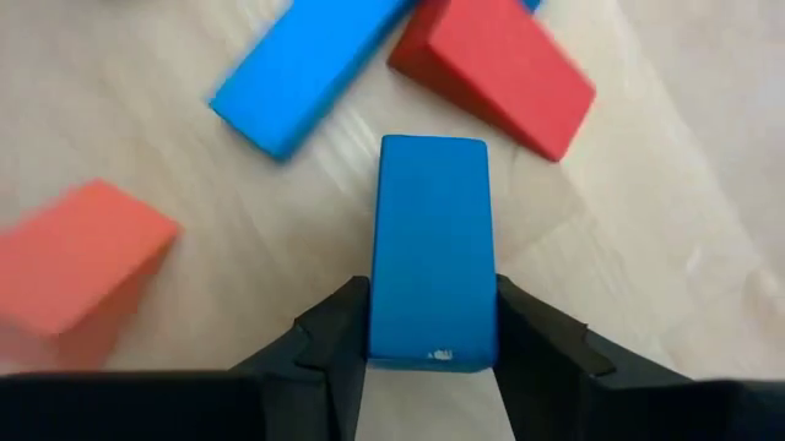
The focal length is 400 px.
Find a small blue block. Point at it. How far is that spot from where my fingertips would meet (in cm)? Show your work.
Where the fingertips would meet: at (431, 290), depth ≈ 10.9 cm
Small blue block: at (434, 270), depth ≈ 9.3 cm
Ahead = object depth − fingertip depth = 9.3 − 10.9 = -1.6 cm
Right of the fingertips ≈ -0.1 cm
Down from the fingertips ≈ -0.8 cm
Distance = √(ahead² + right² + down²) = √((-1.6)² + (-0.1)² + (-0.8)²) = 1.8 cm
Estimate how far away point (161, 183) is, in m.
0.119
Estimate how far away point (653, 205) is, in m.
0.135
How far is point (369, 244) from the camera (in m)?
0.125
